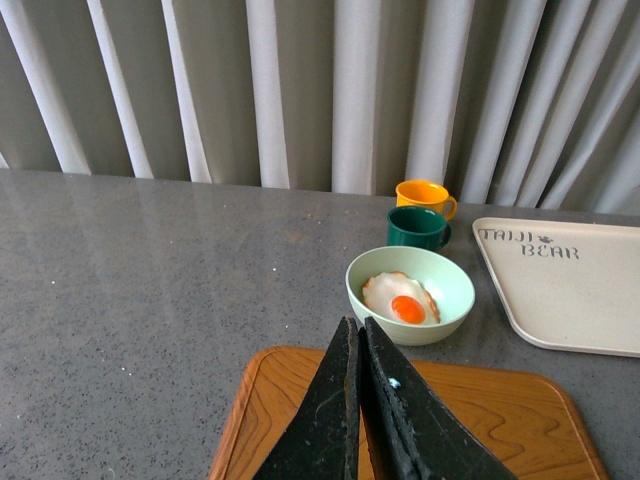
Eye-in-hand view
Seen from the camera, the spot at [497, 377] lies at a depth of 36 centimeters.
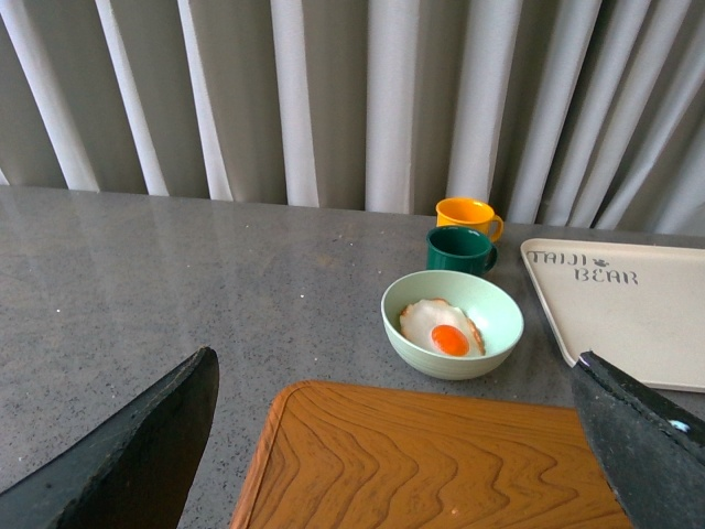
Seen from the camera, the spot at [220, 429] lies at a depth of 35 centimeters.
